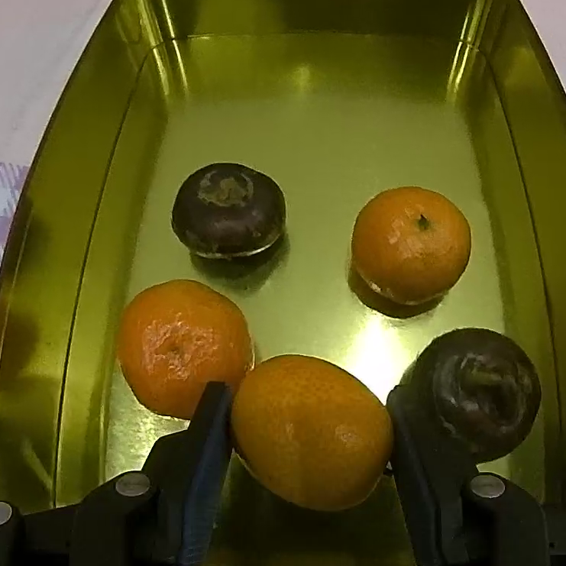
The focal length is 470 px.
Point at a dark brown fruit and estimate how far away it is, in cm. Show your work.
Position in the image: (227, 213)
Edge pixels: (172, 211), (285, 211)
Apparent span = 285 - 172 = 113 px
Physical span: about 3.8 cm
Depth = focal length * physical span / apparent span = 470 * 3.8 / 113 = 15.8 cm
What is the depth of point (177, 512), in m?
0.07
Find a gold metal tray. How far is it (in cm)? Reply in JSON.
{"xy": [345, 75], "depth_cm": 20.2}
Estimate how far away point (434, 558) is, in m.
0.06
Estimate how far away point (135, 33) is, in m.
0.19
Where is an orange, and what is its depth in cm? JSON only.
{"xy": [312, 433], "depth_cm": 9.7}
